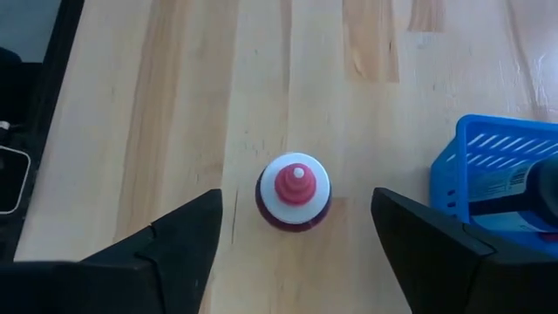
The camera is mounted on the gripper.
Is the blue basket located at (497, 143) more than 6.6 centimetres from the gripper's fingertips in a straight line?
Yes.

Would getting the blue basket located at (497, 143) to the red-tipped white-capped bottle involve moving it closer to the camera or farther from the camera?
Closer.

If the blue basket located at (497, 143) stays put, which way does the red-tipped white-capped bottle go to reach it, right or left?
Right.

